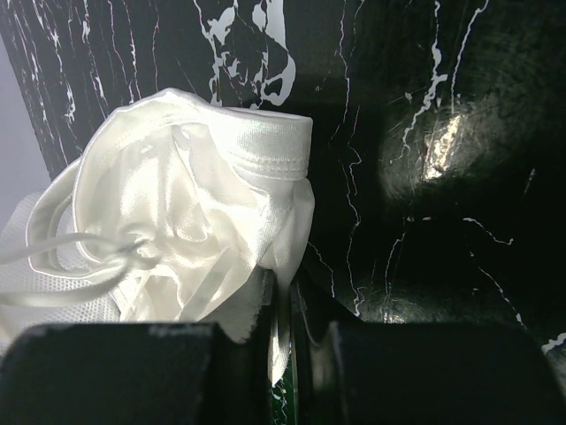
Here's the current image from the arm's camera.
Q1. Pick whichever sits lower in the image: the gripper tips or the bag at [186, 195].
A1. the gripper tips

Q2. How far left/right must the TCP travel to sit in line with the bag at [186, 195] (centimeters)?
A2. left: 4.2 cm

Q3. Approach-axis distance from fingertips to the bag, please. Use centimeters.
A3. 2.4 cm

